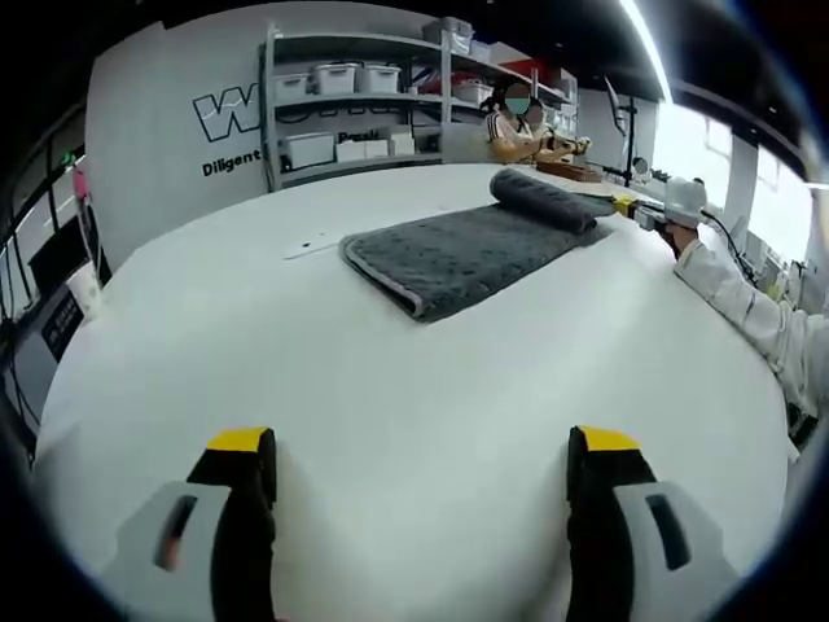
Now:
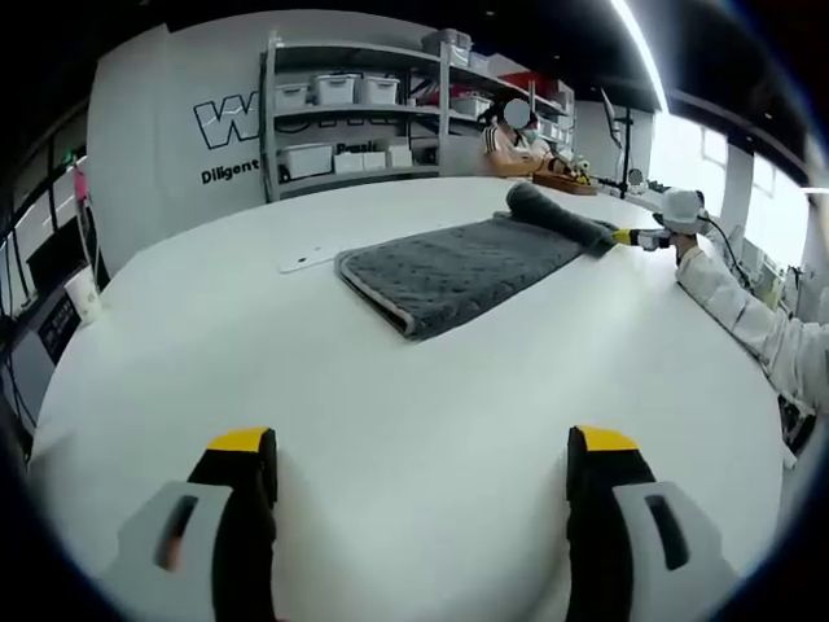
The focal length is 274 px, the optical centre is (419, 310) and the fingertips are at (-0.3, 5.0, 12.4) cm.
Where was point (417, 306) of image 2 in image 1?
[426, 288]
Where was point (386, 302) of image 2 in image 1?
[394, 284]
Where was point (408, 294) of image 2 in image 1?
[416, 276]
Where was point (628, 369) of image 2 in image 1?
[633, 359]
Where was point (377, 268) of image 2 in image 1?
[384, 251]
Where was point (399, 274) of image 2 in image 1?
[406, 256]
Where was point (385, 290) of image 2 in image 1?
[392, 273]
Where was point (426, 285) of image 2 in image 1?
[434, 268]
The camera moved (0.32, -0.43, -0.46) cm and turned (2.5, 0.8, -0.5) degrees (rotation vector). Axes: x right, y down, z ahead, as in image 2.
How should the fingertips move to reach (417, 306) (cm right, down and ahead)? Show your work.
Same point in image 1: (426, 288)
Lens distortion: small
Without the rotation = (426, 288) rotated by (-2.5, -0.8, 0.5) degrees = (422, 300)
Shift in y = 300 − 306 = -6 px, too small to triangulate
Depth ≈ 20.8 cm
Right of the camera = (x − centre x) × depth ÷ focal length = (417 − 419) × 20.8 ÷ 274 = -0.2 cm
Down from the camera = (y − centre y) × depth ÷ focal length = (306 − 310) × 20.8 ÷ 274 = -0.3 cm
Offset = (right, down, depth) − fingertips = (-0.2, -0.3, 20.8) − (-0.3, 5.0, 12.4) = (0.1, -5.3, 8.4) cm
Between the fingers? no
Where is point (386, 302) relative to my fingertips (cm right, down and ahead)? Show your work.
Same point in image 1: (394, 284)
Lens distortion: small
Without the rotation = (394, 284) rotated by (-2.5, -0.8, 0.5) degrees = (390, 296)
Shift in y = 296 − 302 = -6 px, too small to triangulate
Depth ≈ 21.6 cm
Right of the camera = (x − centre x) × depth ÷ focal length = (386 − 419) × 21.6 ÷ 274 = -2.6 cm
Down from the camera = (y − centre y) × depth ÷ focal length = (302 − 310) × 21.6 ÷ 274 = -0.6 cm
Offset = (right, down, depth) − fingertips = (-2.6, -0.6, 21.6) − (-0.3, 5.0, 12.4) = (-2.3, -5.6, 9.2) cm
Between the fingers? no
